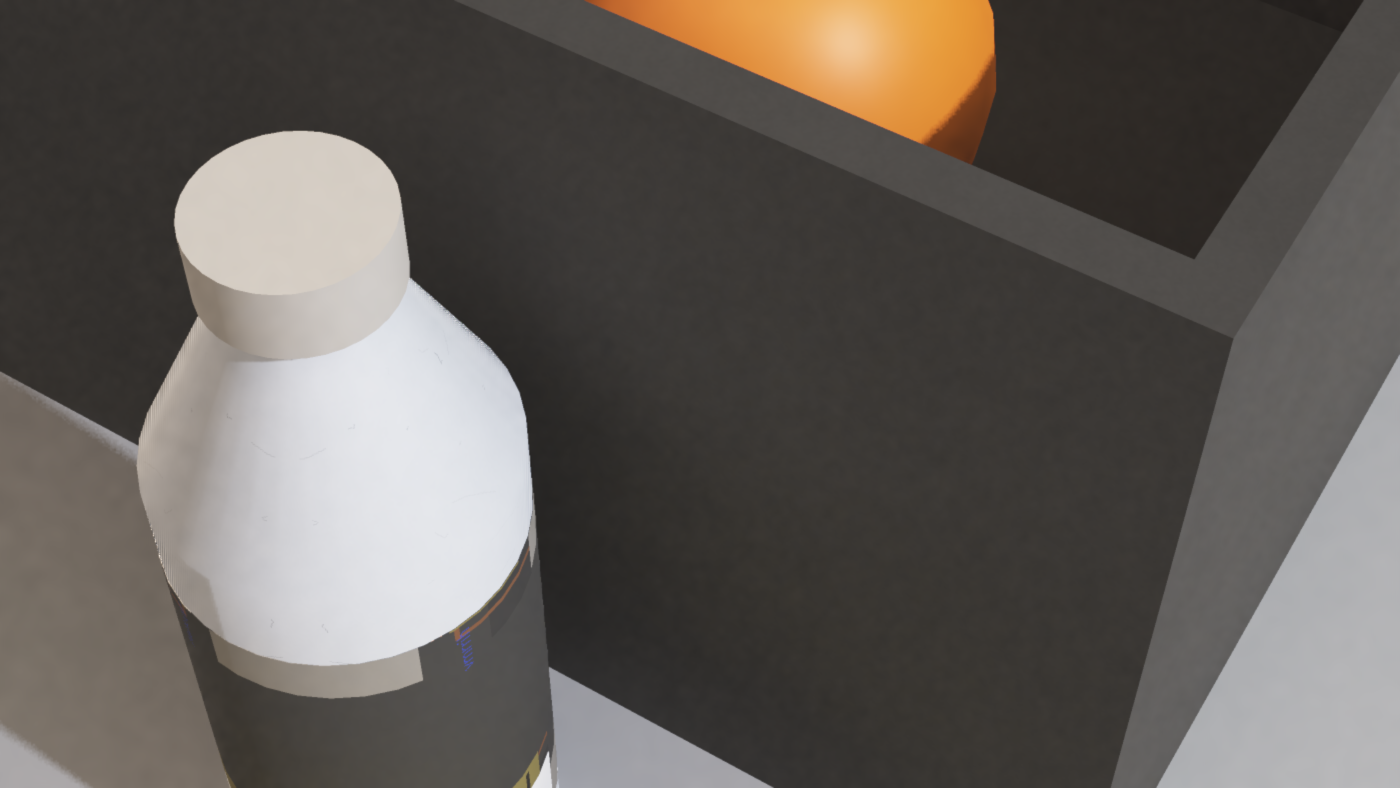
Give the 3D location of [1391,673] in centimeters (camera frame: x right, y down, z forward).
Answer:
(13.6, 5.5, 46.5)

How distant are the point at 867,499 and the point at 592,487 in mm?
62

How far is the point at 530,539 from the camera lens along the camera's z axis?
0.368 meters

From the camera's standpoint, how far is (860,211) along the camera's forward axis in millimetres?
319

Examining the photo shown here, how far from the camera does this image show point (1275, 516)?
0.431 meters

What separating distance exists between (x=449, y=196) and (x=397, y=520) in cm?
6.0

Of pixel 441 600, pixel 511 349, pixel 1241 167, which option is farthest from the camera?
pixel 1241 167

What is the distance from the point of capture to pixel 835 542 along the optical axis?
1.242 ft

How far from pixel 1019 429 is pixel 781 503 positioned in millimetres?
58

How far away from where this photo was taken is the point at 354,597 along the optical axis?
1.107ft

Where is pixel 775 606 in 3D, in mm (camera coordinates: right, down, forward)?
(13, 36, 402)

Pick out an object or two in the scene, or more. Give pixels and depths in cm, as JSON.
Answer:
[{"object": "bottle", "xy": [343, 493], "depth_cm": 33.0}]

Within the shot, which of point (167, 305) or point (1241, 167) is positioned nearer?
point (167, 305)

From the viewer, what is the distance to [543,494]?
41.9 centimetres

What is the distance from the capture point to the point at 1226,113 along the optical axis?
55.9cm

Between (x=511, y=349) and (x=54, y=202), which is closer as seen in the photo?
(x=511, y=349)

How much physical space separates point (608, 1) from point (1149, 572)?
13.2cm

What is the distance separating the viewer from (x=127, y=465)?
497 millimetres
